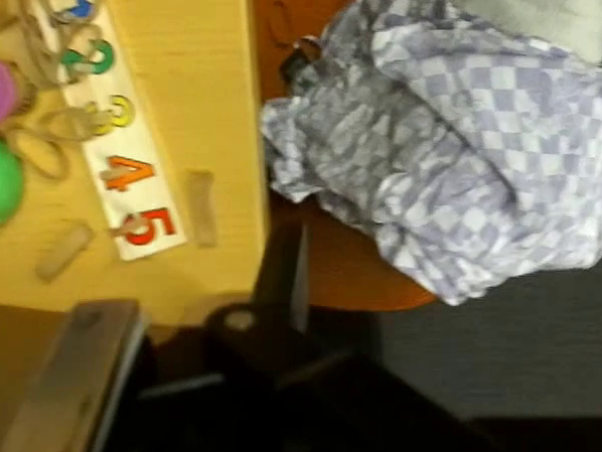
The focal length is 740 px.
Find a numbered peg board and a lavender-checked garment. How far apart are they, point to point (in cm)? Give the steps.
Numbered peg board: pixel (120, 152), depth ≈ 57.5 cm
Lavender-checked garment: pixel (460, 137), depth ≈ 52.6 cm
Offset in the image plane ≈ 25.9 cm
Depth offset = 57.5 - 52.6 = 4.9 cm
Total distance = √(offset in the image plane² + depth offset²) = √(25.9² + 4.9²) = 26.4 cm
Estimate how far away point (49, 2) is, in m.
0.566
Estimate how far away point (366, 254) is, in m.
0.604
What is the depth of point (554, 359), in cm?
137.3
